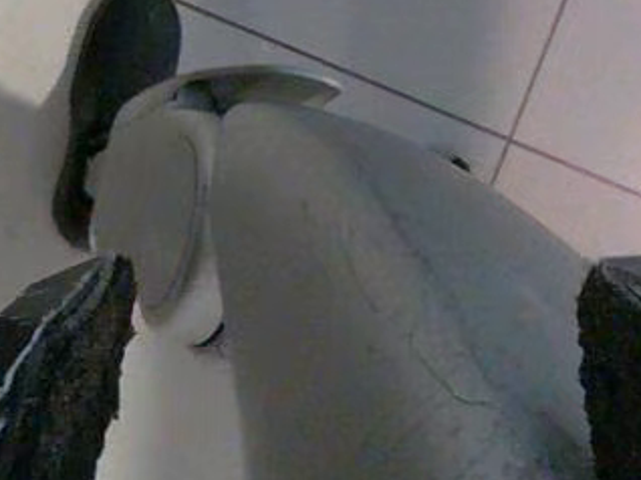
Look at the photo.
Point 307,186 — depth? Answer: 180 millimetres
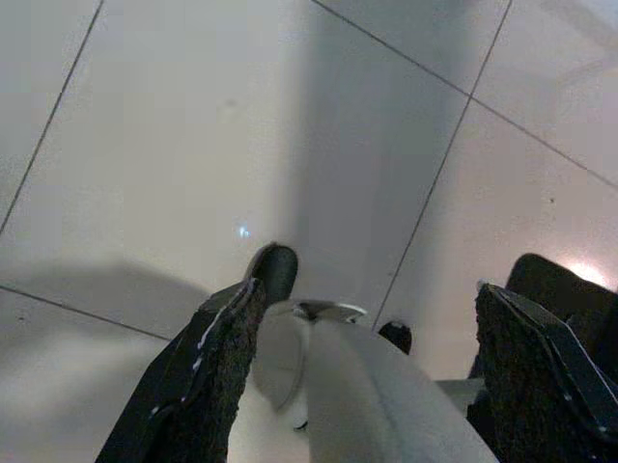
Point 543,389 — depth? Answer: 77 millimetres
